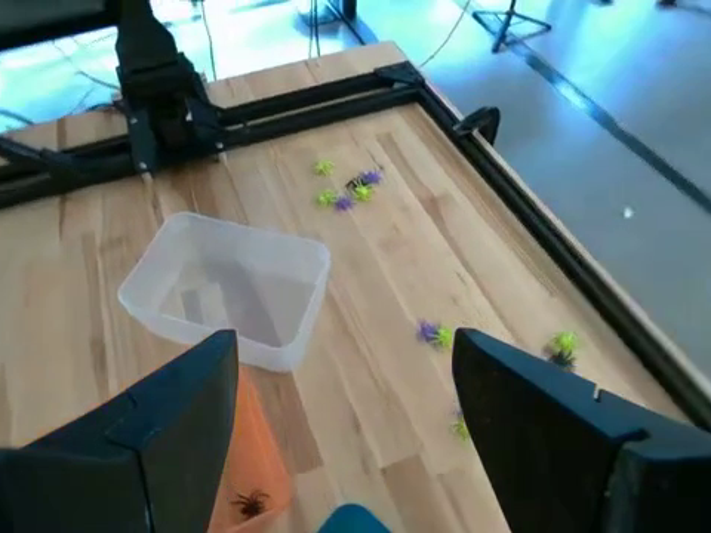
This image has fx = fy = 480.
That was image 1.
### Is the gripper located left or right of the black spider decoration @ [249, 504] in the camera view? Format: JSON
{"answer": "right"}

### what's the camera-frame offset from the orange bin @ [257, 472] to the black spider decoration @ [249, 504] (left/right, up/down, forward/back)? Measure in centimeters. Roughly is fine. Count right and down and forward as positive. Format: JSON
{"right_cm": 0, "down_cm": 2, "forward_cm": -1}

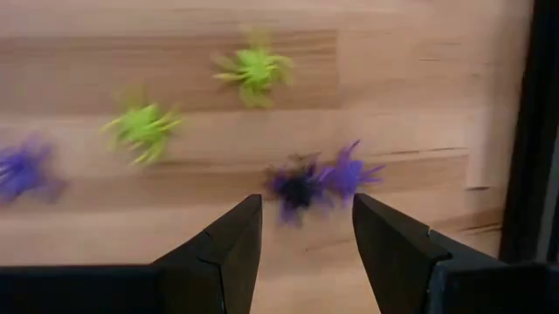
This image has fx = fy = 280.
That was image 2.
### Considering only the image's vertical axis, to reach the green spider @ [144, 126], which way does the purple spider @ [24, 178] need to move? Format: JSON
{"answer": "up"}

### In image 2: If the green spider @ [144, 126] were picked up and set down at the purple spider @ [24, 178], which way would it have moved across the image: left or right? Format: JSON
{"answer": "left"}

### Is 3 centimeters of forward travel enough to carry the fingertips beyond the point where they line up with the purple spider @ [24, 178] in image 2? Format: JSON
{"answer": true}

